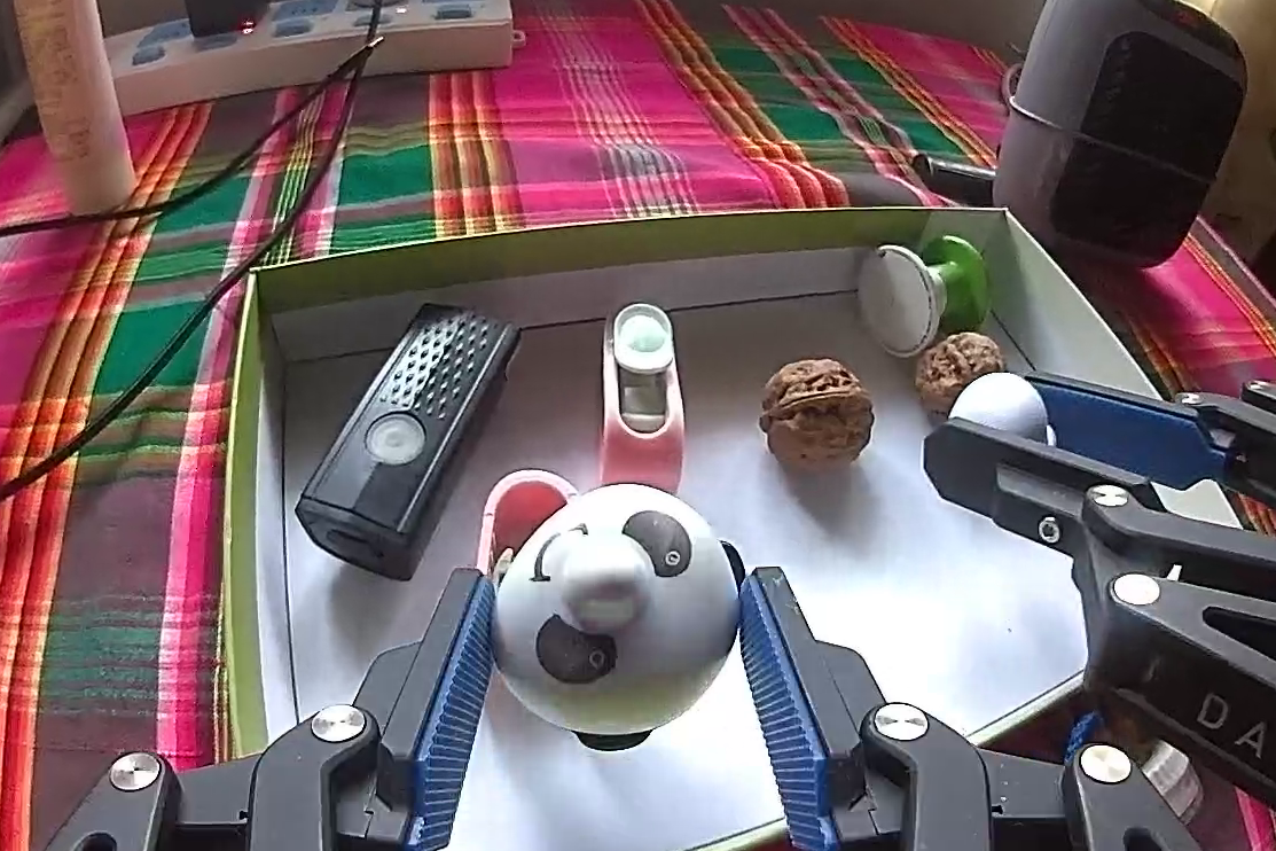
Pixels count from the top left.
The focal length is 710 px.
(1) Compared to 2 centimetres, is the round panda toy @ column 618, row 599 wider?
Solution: Yes
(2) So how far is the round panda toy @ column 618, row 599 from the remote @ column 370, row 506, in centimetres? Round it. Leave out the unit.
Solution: 6
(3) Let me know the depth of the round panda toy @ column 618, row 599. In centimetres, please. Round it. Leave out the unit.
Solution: 11
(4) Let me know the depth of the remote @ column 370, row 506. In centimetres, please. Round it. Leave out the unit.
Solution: 13
